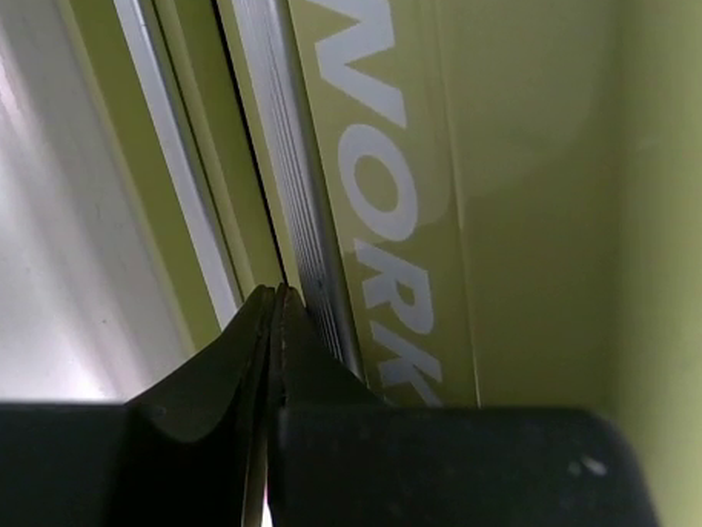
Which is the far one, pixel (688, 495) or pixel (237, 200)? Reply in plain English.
Pixel (237, 200) is more distant.

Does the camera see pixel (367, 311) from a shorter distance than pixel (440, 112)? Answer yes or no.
no

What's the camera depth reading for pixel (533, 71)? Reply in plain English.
0.057 metres or so.

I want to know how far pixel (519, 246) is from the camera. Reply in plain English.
Its depth is about 0.068 metres.

